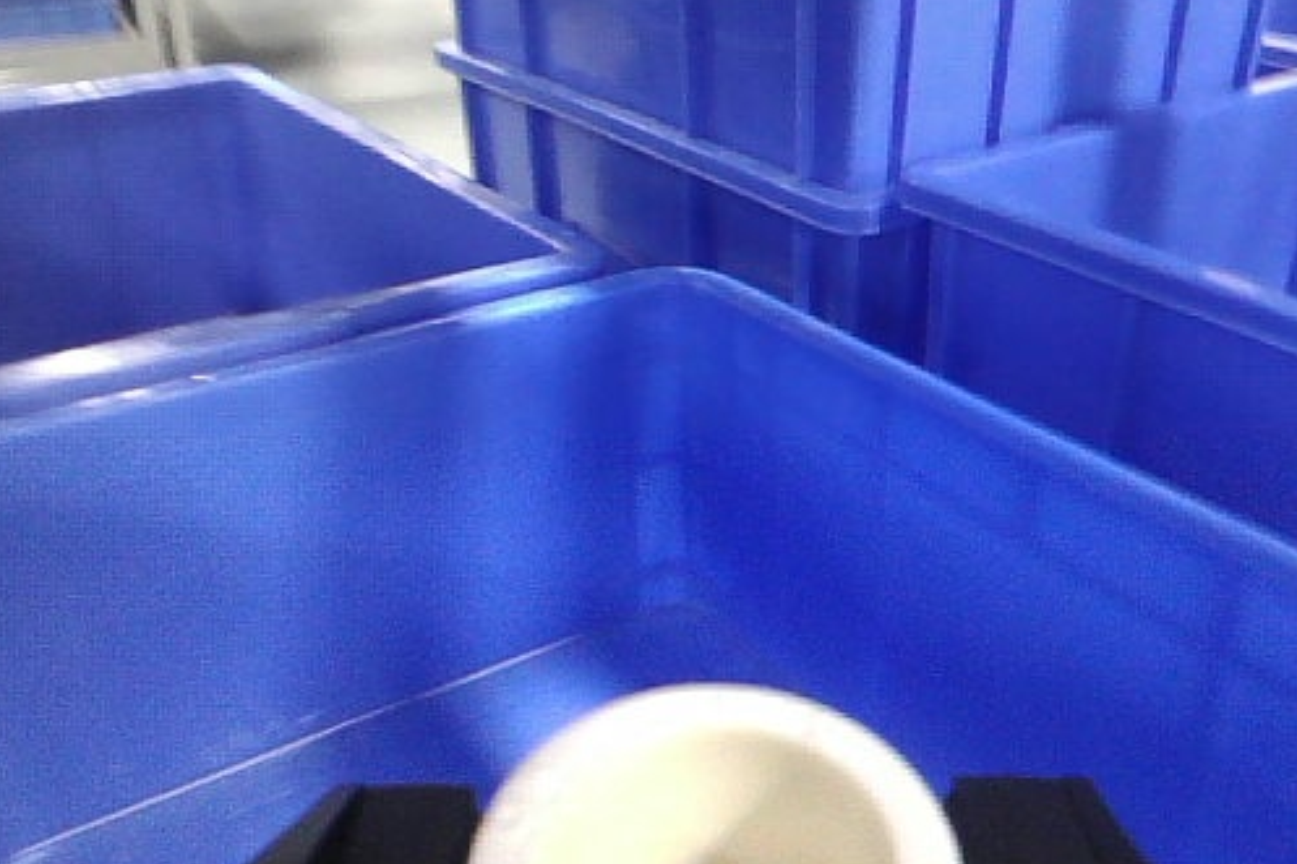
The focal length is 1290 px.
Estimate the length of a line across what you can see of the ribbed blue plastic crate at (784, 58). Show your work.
Actual size ~ 47.3 cm
Endpoints: (484, 58), (1253, 58)
Apparent size = 1253 - 484 = 769 px
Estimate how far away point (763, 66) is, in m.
0.658
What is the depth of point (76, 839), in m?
0.466
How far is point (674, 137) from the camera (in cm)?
72.3
